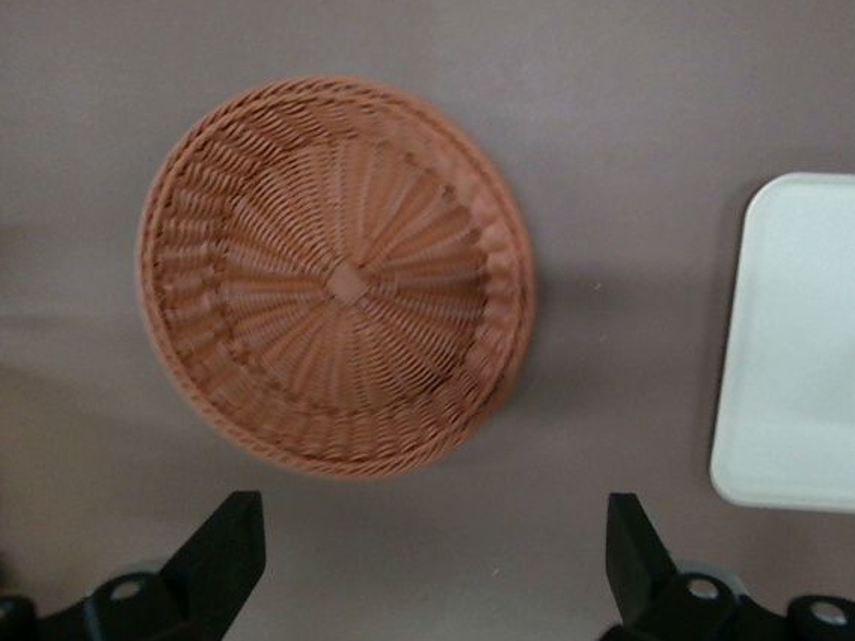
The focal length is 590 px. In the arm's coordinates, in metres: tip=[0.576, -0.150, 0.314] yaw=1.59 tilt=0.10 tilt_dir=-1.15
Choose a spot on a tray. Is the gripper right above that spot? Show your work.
Tray: at (819, 337)
Where the gripper would land: (497, 310)
Error right in the picture ≈ 0.248 m
Error up in the picture ≈ -0.026 m
Picture right, in the arm's axes = (cos(yaw), sin(yaw)) = (cos(1.59), sin(1.59)) = (-0.019, 1.000)
Picture up, in the arm's axes = (-sin(yaw), cos(yaw)) = (-1.000, -0.019)
Move = error right × picture right + error up × picture up = 0.248 × (-0.019, 1.000) + (-0.026) × (-1.000, -0.019) = (0.021, 0.248) m
Goal = tip + move = (0.576, -0.150) + (0.021, 0.248) = (0.597, 0.098) m
Length of the move = √(0.021² + 0.248²) = 0.249 m
Lined up (within 0.02 m)? 0.249 ≥ 0.02, so no
